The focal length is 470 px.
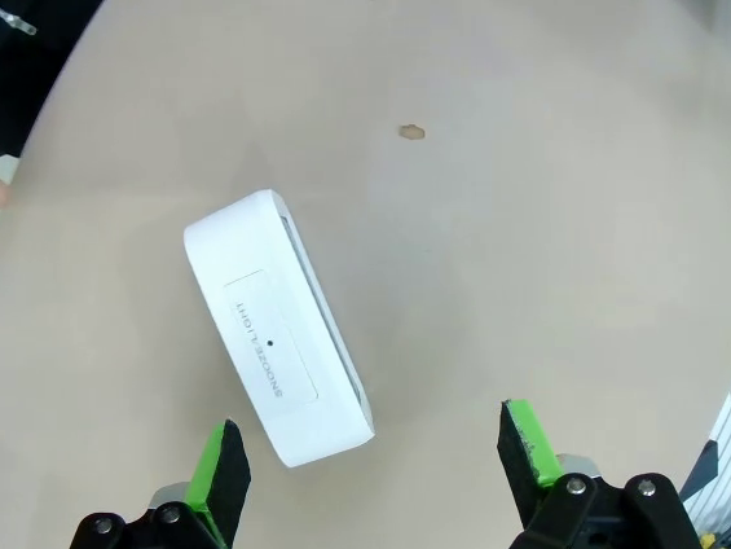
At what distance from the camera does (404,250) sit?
0.286 m

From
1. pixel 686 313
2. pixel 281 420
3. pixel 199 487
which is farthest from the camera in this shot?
pixel 686 313

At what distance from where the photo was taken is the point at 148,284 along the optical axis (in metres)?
0.272

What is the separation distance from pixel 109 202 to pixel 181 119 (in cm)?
7.0

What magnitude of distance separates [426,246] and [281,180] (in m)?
0.097

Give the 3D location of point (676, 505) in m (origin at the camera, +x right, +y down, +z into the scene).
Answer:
(0.069, 0.050, 0.078)

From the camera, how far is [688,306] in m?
0.311

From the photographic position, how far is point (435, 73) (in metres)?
0.282

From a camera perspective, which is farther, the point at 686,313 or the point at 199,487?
the point at 686,313

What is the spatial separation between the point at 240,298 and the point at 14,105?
378 mm

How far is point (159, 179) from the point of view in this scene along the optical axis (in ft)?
0.885

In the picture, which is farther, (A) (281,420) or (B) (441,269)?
(B) (441,269)

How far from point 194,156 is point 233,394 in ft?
0.496

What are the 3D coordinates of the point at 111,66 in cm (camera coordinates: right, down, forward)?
(-16.8, -14.2, 26.2)

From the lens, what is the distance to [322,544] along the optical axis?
292mm

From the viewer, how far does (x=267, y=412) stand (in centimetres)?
21.3

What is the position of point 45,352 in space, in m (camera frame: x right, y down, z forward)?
(-0.219, 0.052, 0.266)

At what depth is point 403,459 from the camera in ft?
0.964

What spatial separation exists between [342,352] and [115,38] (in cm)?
26.3

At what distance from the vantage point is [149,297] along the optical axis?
0.894 feet

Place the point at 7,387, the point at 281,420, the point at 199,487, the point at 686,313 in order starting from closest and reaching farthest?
the point at 199,487
the point at 281,420
the point at 7,387
the point at 686,313

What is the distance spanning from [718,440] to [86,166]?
775mm
